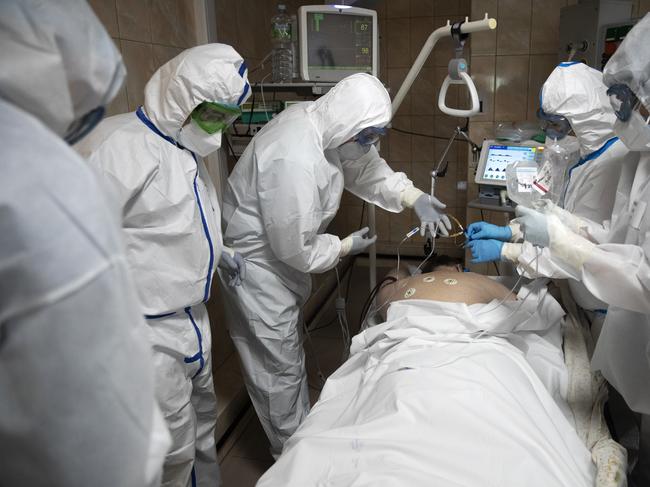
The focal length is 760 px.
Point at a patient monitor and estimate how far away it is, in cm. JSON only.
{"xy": [499, 164], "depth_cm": 346.0}
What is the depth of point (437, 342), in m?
2.37
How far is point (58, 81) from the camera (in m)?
1.40
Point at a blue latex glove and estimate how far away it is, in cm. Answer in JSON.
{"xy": [488, 232], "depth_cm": 267.8}
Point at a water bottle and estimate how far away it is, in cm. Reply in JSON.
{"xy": [281, 46], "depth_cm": 347.8}
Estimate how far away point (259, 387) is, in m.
2.90
